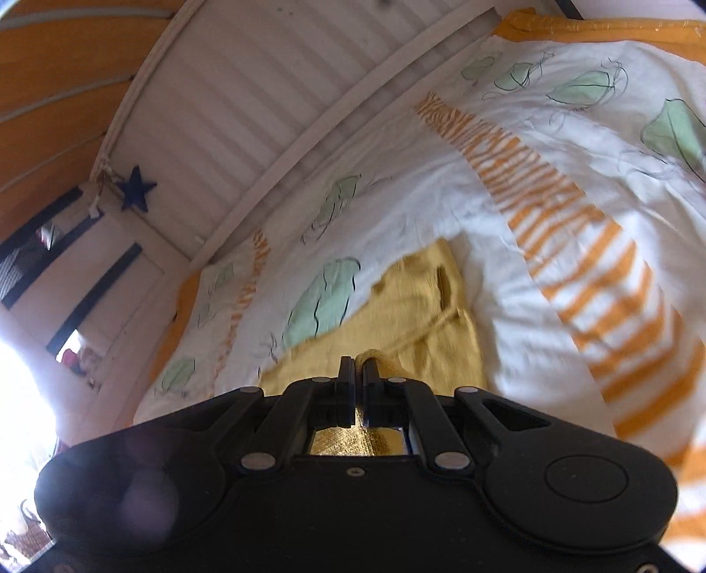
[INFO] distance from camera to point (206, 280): 1367 mm
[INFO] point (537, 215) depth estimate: 305 mm
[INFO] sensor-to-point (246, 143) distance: 1199 mm
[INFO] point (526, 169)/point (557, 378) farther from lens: Point (526, 169)
